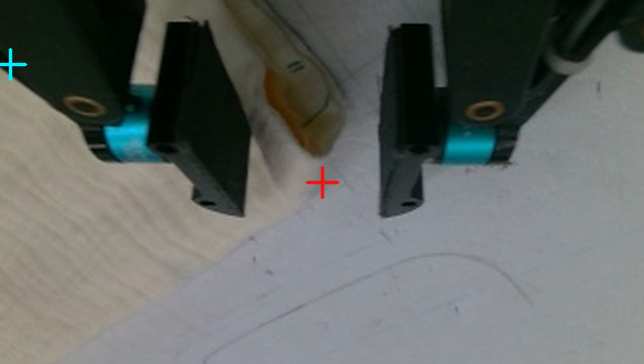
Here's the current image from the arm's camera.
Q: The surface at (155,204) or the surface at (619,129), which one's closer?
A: the surface at (619,129)
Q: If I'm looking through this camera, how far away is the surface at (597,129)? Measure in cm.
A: 10.3 cm
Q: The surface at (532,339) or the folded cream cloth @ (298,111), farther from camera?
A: the surface at (532,339)
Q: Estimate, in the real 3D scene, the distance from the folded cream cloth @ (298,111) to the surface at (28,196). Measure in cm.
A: 11.1 cm
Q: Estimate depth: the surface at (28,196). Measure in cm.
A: 15.2 cm
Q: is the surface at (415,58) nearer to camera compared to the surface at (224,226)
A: yes
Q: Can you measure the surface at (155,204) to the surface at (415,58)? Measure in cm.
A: 9.8 cm
